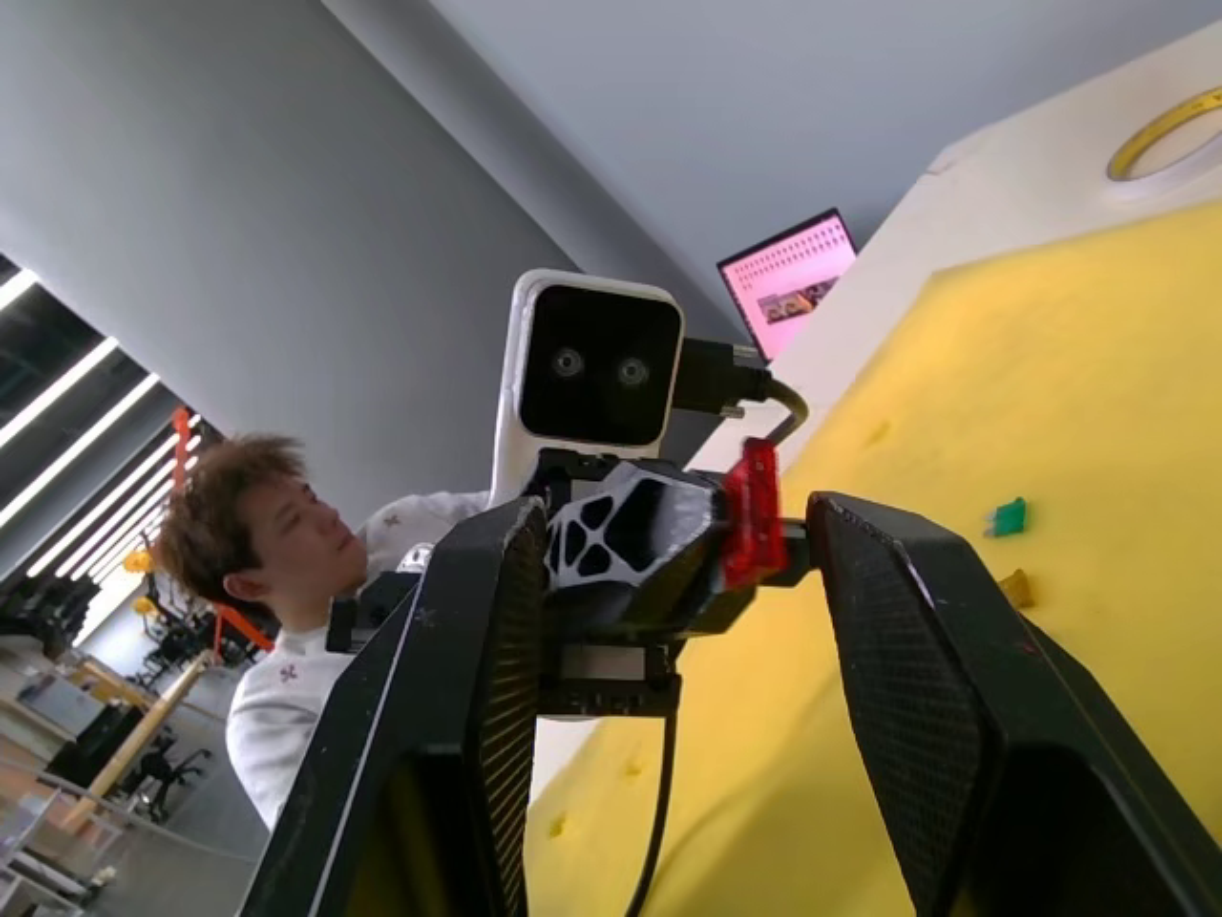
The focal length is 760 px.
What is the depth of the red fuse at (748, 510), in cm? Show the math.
Real size ≈ 1.8 cm
Opposite edges: (742, 446), (755, 583)
Apparent size = √((755 − 742)² + (583 − 446)²) = 138 px
Distance from the camera = focal length × real size / apparent size = 760 × 1.8 / 138 = 9.9 cm
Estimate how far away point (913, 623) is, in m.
0.070
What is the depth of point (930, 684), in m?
0.067
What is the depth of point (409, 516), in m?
1.000
